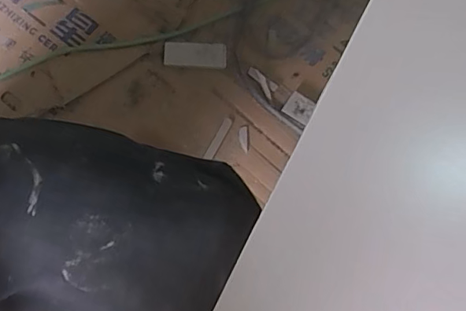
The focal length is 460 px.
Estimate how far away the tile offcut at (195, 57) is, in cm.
71.8
